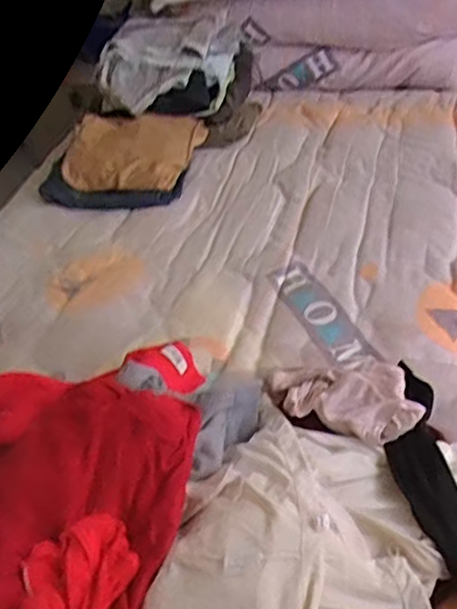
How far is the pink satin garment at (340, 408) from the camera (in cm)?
75.3
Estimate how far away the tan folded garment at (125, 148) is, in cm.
119.9
